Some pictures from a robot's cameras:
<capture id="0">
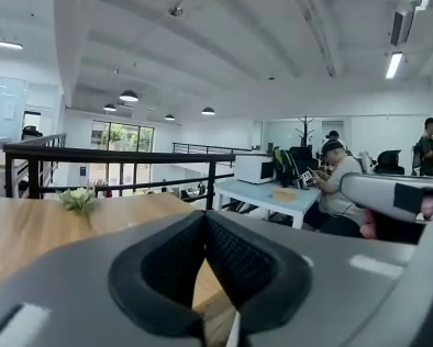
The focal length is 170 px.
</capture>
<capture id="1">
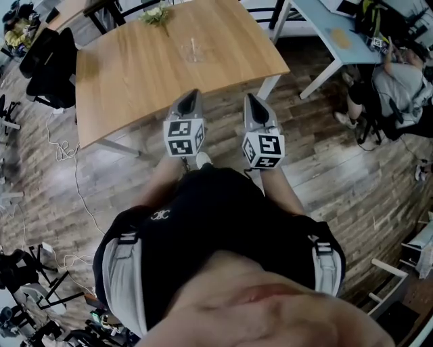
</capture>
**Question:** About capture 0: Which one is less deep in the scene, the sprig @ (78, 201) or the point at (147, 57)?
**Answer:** the sprig @ (78, 201)

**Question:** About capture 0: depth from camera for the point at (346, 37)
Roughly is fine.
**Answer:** approx. 2.2 m

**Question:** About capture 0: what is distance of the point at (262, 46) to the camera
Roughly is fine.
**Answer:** approx. 3.5 m

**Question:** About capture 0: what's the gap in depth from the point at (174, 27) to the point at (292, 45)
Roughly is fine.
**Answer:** approx. 0.4 m

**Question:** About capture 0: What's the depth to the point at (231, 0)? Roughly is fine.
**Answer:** approx. 1.9 m

